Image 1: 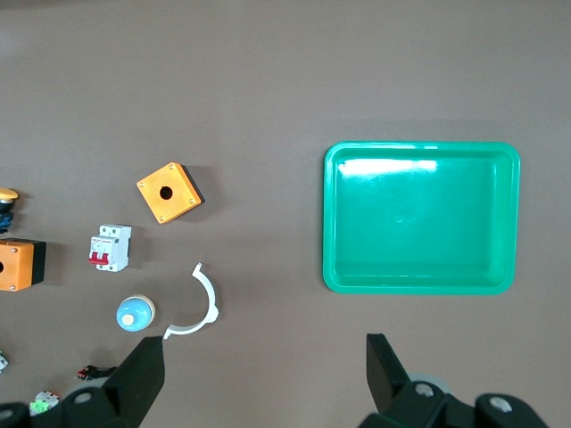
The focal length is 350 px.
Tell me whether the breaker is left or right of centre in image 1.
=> Left
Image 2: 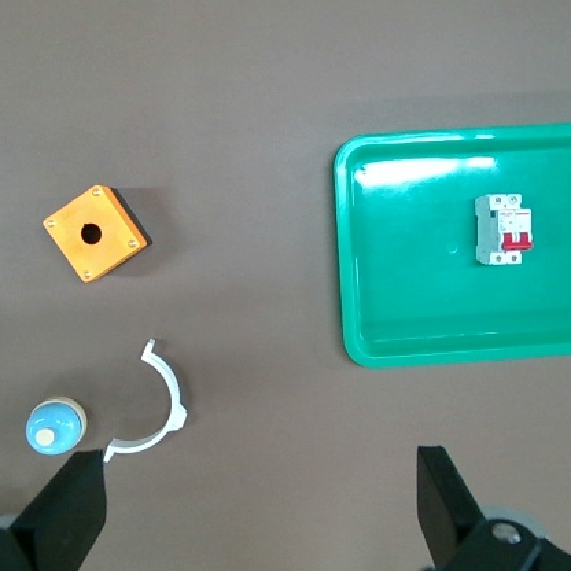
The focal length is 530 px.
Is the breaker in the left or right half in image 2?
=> Right
